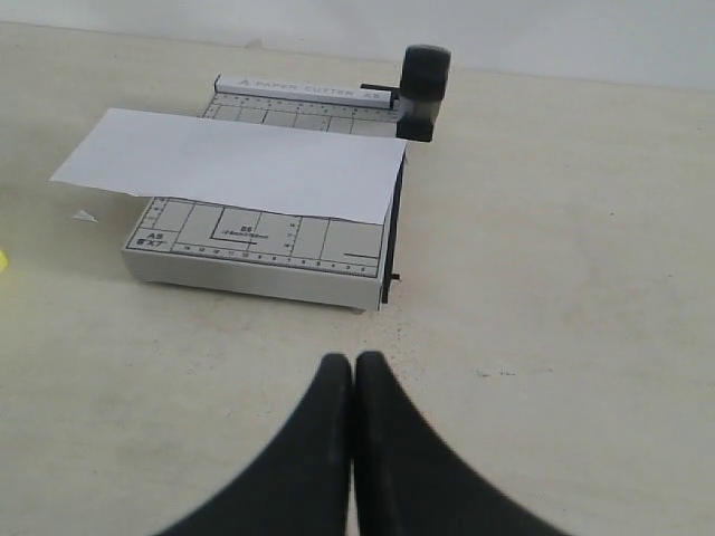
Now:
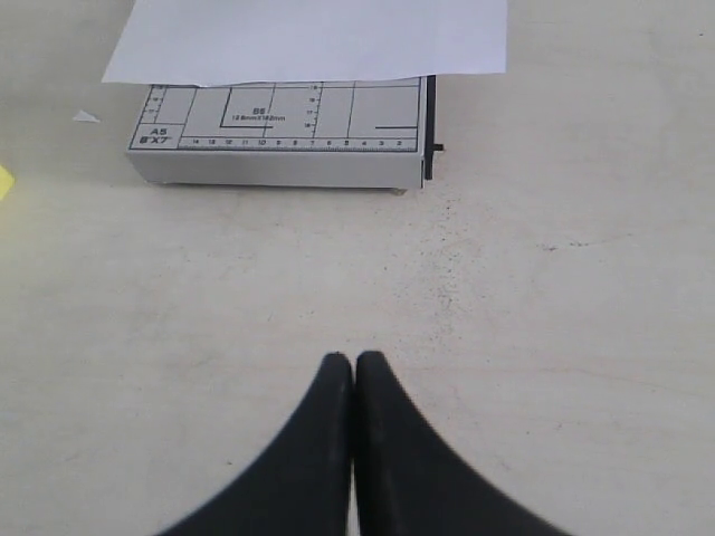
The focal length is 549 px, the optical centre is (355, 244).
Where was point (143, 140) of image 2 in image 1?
[140, 241]
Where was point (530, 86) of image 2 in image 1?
[474, 237]
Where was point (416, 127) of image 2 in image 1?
[378, 258]
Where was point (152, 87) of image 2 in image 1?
[154, 198]
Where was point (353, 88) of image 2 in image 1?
[328, 221]
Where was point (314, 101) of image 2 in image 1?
[294, 226]
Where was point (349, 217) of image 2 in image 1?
[312, 328]
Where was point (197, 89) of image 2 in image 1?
[194, 205]
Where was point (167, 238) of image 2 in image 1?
[143, 331]
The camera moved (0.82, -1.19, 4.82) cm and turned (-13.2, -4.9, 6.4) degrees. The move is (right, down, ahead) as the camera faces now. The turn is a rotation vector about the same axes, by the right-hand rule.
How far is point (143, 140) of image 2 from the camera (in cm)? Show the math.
In image 1: (140, 241)
Lens distortion: small
With the camera's turn undone = (140, 241) rotated by (13.2, 4.9, -6.4) degrees = (182, 136)
Disparity in x = 182 − 143 = 39 px
Pixels from centre = 182 − 355 = -173 px
Depth = (focal length × move right − pixels from centre × move ahead) ÷ disparity = (549 × 0.82 − (-173) × 4.82) ÷ 39 = (450.18 − (-833.86)) ÷ 39 = 1284.04 ÷ 39 = 32.9 cm
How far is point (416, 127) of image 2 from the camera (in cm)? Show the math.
In image 1: (378, 258)
Lens distortion: small
With the camera's turn undone = (378, 258) rotated by (13.2, 4.9, -6.4) degrees = (421, 124)
Disparity in x = 421 − 416 = 5 px, too small to triangulate
Depth by eye ≈ 31.3 cm
